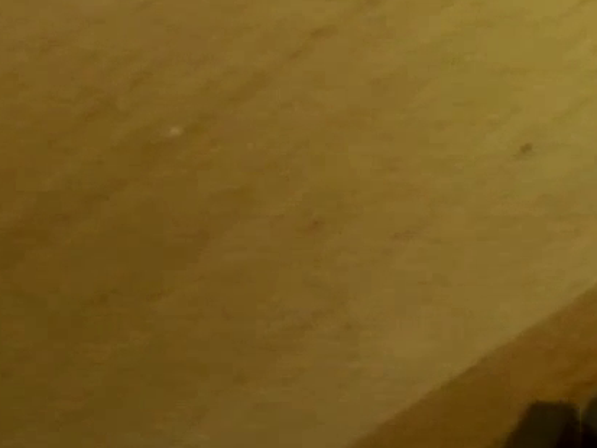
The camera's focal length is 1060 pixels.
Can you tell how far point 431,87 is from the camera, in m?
Roughly 0.142m from the viewpoint.

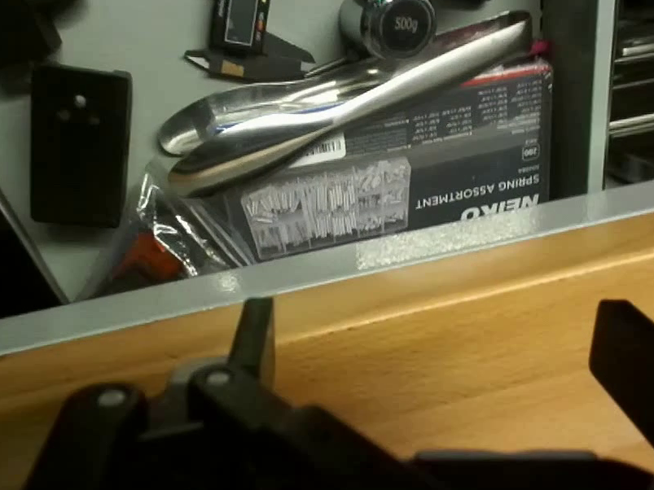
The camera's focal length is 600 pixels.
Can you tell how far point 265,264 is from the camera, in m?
Roughly 0.313m from the viewpoint.

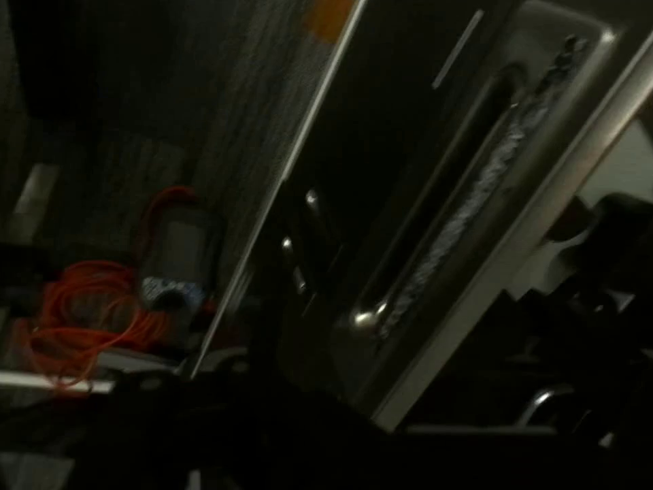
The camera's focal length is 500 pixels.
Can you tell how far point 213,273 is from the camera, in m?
Roughly 1.210m from the viewpoint.

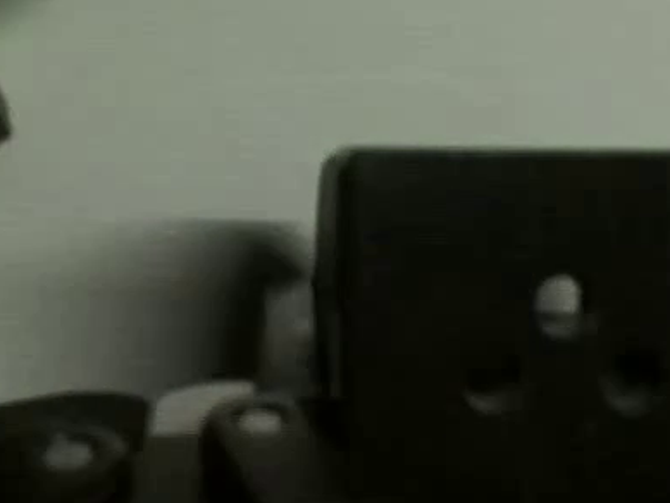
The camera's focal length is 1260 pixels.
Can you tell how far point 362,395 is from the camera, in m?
Roughly 0.124m from the viewpoint.

